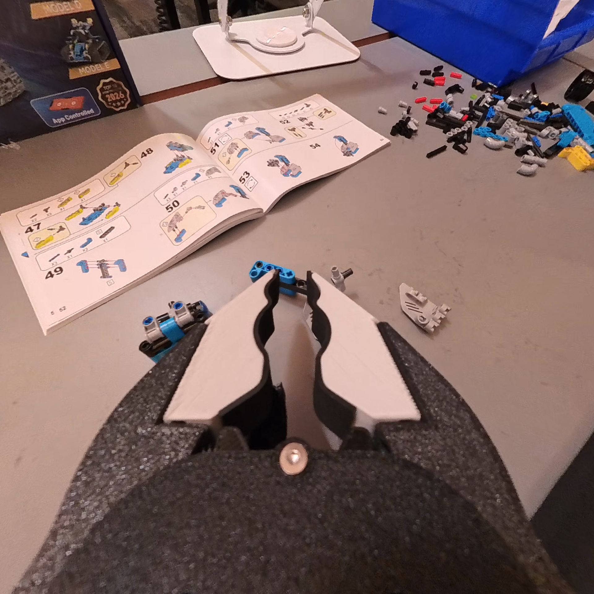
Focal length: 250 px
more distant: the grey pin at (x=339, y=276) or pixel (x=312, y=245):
pixel (x=312, y=245)
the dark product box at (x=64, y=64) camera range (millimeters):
234
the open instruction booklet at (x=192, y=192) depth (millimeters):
216
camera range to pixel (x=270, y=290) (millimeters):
118
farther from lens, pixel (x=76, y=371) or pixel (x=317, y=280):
pixel (x=76, y=371)
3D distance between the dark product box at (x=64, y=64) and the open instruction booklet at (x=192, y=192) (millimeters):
182
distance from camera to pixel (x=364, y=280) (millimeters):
206
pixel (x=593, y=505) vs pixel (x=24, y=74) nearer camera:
pixel (x=593, y=505)
